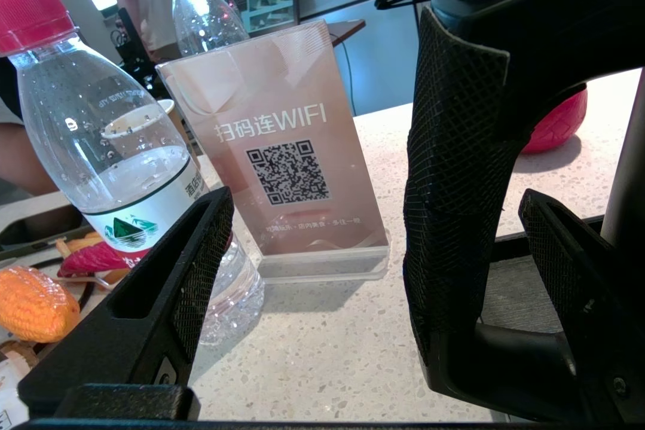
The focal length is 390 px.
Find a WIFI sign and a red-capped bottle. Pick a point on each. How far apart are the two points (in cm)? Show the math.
WIFI sign: at (280, 149), depth ≈ 23.8 cm
Red-capped bottle: at (112, 149), depth ≈ 18.0 cm
Offset across the image ≈ 7.0 cm
Depth offset = 23.8 - 18.0 = 5.8 cm
Distance = sqrt(offset across the image^2 + depth offset^2) = sqrt(7.0^2 + 5.8^2) = 9.1 cm
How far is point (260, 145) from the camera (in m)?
0.24
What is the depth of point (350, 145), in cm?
22.8
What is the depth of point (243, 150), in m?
0.24
